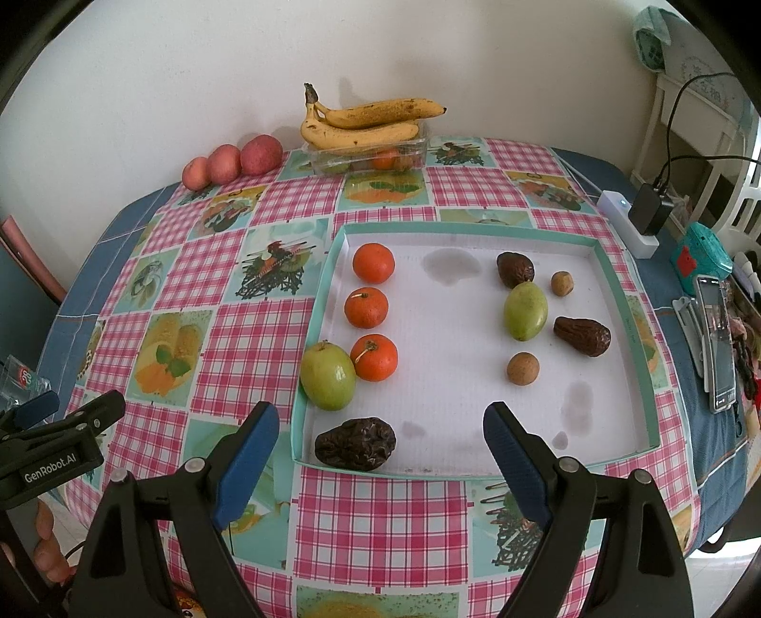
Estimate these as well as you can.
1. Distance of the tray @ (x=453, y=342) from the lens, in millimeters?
Approximately 237 millimeters
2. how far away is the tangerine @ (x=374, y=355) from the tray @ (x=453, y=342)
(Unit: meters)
Approximately 0.072 meters
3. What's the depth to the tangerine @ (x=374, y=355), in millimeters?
Approximately 206 millimeters
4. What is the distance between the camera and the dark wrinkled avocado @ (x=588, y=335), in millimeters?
Approximately 196 millimeters
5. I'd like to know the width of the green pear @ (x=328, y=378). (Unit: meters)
Approximately 0.038 meters
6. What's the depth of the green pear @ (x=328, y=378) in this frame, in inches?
Approximately 7.5 inches
